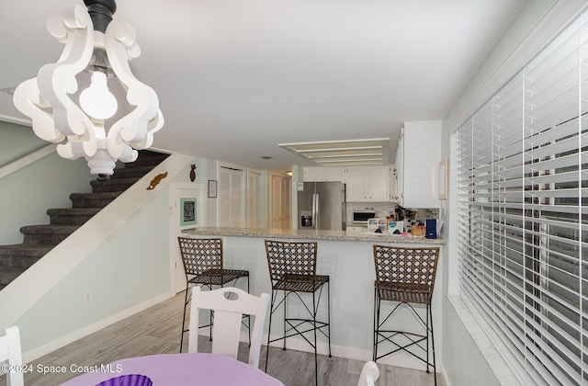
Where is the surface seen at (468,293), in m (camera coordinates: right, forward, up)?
(1.19, 2.11, -0.69)

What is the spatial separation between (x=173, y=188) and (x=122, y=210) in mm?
895

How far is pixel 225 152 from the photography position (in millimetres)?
4637

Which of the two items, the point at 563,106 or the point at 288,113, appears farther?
the point at 288,113

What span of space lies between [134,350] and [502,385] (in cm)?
309

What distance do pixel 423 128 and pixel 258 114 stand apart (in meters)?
1.51

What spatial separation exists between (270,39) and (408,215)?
4.85 meters

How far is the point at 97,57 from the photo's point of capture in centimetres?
103

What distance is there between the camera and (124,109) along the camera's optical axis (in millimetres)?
2531

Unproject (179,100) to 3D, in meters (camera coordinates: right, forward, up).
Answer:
(-0.83, 2.25, 0.67)

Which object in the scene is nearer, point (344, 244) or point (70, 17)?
point (70, 17)

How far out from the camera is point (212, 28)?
1.30 metres

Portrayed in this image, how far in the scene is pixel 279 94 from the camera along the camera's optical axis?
212 cm

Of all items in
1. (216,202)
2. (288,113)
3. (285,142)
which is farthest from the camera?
(216,202)

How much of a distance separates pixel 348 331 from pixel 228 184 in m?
3.88

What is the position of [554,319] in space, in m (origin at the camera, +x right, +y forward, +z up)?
(0.91, 1.08, -0.44)

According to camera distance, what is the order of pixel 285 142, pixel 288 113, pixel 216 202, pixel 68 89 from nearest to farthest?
pixel 68 89 → pixel 288 113 → pixel 285 142 → pixel 216 202

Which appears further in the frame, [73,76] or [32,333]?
[32,333]

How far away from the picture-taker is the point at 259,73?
177 centimetres

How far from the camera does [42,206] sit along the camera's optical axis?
3.88 metres

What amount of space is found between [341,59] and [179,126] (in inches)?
77.7

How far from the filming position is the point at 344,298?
295 centimetres

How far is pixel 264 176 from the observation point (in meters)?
7.52
